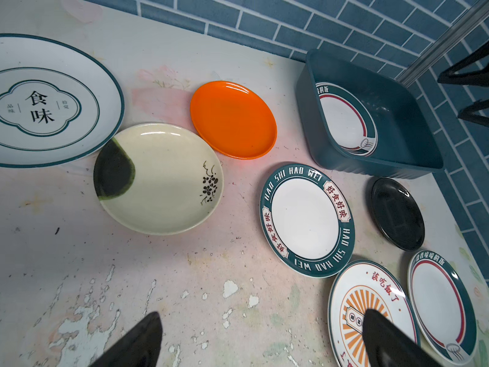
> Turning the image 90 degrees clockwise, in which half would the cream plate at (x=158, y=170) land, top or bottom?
top
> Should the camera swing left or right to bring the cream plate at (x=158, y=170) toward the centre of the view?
left
